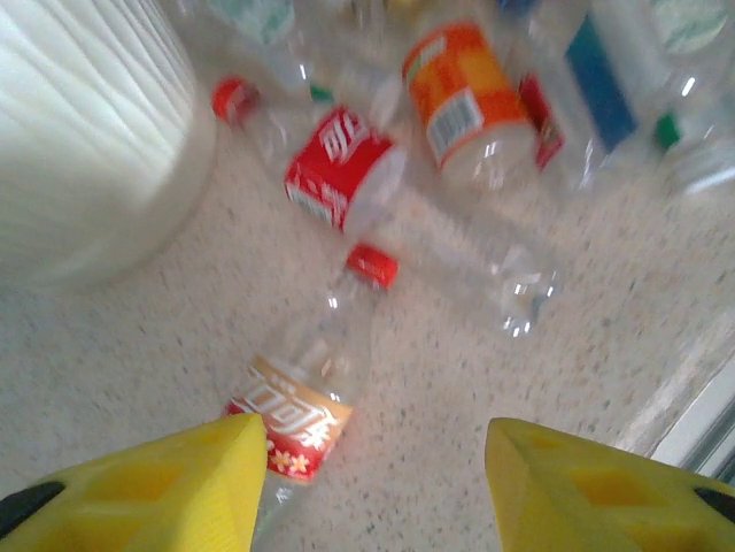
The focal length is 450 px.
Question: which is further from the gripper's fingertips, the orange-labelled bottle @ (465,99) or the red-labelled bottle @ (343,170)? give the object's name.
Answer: The orange-labelled bottle.

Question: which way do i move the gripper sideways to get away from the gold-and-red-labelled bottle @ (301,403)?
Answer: Right.

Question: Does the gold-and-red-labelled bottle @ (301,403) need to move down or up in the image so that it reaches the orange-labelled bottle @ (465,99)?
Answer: Up.

